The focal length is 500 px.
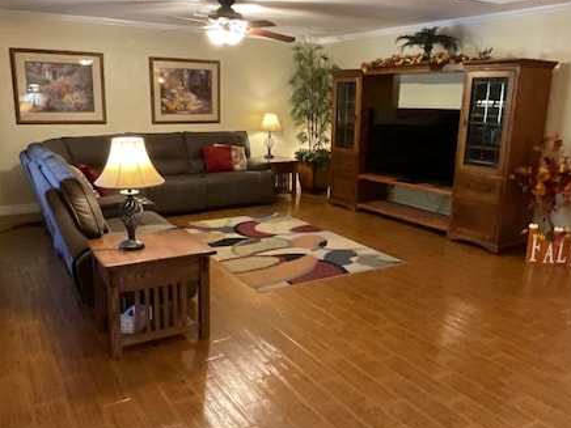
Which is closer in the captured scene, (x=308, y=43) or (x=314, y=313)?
(x=314, y=313)

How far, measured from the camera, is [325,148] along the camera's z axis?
7714 millimetres

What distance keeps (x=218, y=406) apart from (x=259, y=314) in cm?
102

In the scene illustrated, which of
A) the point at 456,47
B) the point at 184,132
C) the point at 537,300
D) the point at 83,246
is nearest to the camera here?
the point at 83,246

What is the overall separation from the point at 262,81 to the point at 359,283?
439cm

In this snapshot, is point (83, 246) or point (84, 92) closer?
point (83, 246)

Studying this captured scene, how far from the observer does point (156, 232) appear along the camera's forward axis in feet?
10.6

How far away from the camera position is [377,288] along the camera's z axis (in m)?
3.82

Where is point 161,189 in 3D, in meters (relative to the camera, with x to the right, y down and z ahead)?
(-1.44, -0.29, 5.72)

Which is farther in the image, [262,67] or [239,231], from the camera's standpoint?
[262,67]

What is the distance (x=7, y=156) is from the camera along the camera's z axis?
18.9ft

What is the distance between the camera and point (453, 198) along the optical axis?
16.8ft

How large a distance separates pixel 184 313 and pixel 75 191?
1.05 meters

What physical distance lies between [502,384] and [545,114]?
10.4ft

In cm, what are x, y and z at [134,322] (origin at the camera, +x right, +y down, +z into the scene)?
(-87, 62, 282)

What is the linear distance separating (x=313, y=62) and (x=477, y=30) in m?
2.70

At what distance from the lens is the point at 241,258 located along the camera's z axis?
14.4 feet

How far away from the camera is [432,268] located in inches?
169

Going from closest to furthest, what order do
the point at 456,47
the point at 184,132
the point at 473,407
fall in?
the point at 473,407, the point at 456,47, the point at 184,132

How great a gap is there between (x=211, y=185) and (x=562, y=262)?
3.81m

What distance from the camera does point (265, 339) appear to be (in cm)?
298

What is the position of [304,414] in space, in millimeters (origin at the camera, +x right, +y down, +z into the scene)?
(86, 925, 2293)

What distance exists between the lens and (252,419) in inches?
88.5
